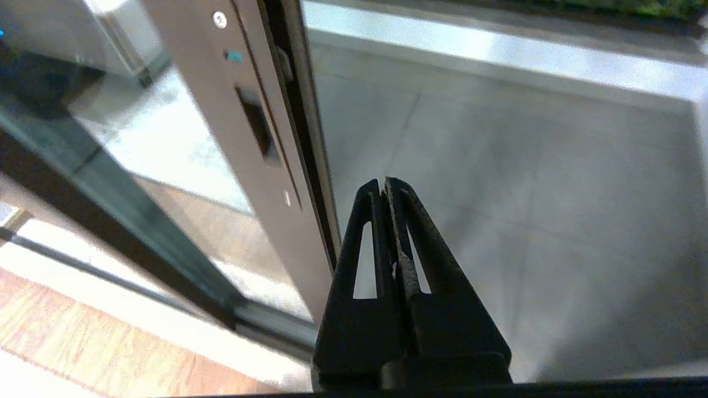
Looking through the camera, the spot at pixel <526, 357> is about 1.10m away.
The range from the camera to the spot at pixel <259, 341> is 1.21m.
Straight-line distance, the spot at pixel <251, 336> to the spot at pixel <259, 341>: 0.03m.
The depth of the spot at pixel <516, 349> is 1.12m.
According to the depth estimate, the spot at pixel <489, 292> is 1.20m from the camera.
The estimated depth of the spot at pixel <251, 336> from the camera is 1.22m.
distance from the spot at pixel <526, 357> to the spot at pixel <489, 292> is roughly 0.22m
